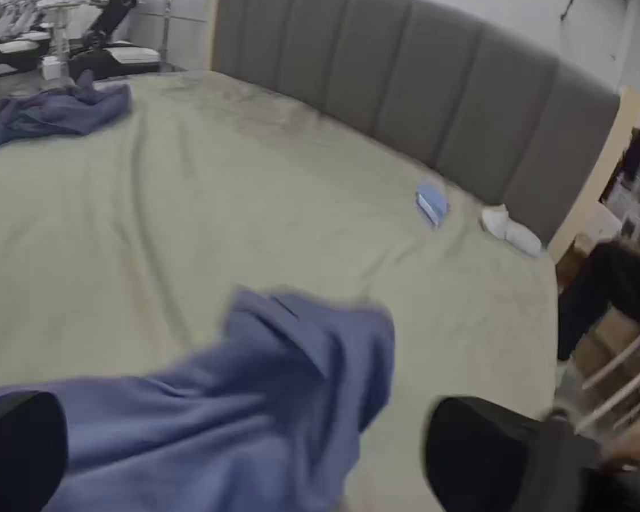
- Depth of the surface at (271,226) from the viewer in cm? Tell me briefly.
- The distance between the lens and the surface at (271,226) is 36.6 centimetres.
- Depth of the surface at (164,180) from the viewer in cm? Tell me briefly.
- The distance between the lens and the surface at (164,180) is 37.3 centimetres.
- Depth of the surface at (492,113) from the viewer in cm? Tell me briefly.
- The distance between the lens and the surface at (492,113) is 57.0 centimetres.
- Depth of the surface at (64,74) from the viewer in cm? Tell me briefly.
- The distance between the lens and the surface at (64,74) is 207.7 centimetres.
